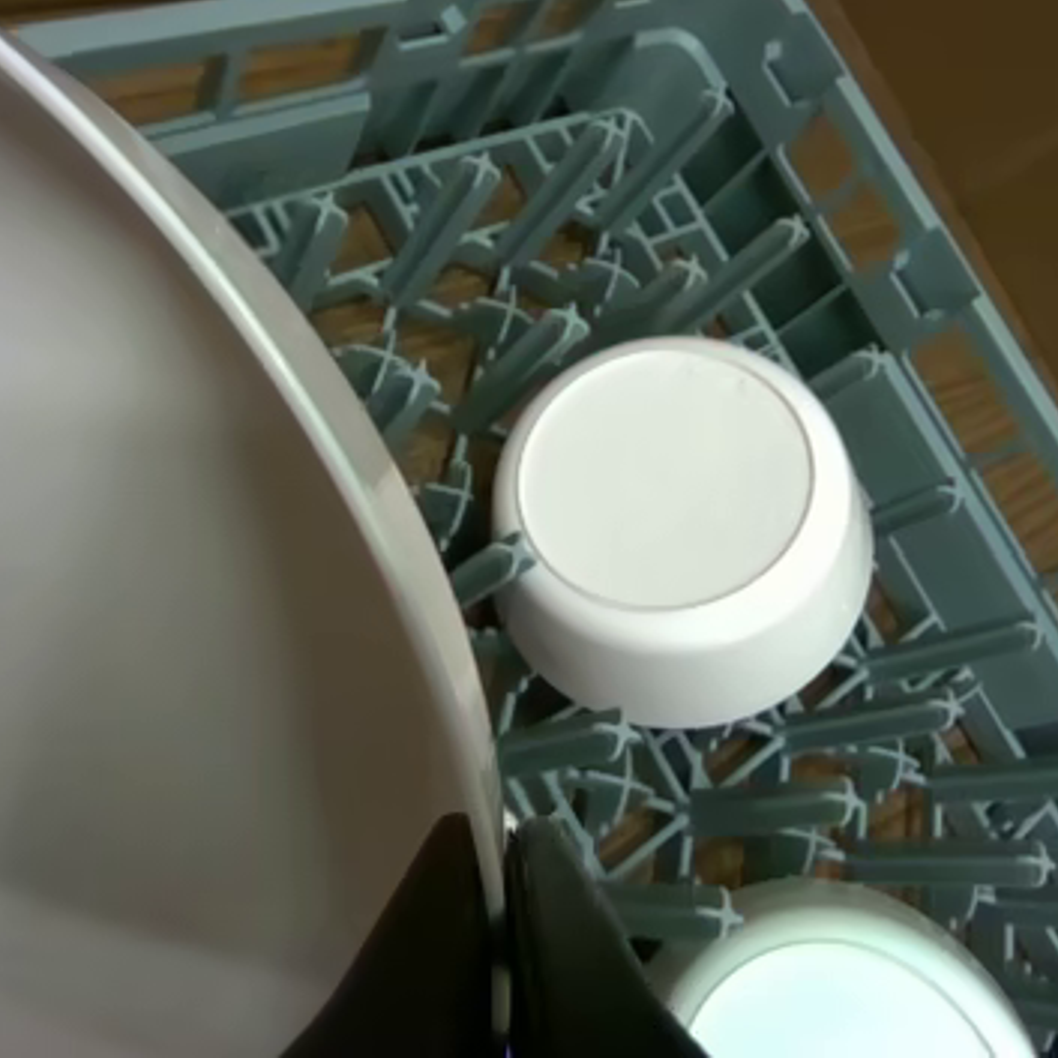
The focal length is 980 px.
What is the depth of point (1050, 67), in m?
0.453
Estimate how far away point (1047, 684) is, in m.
0.359
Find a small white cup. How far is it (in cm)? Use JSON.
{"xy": [678, 499], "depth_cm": 26.4}
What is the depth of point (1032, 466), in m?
0.348
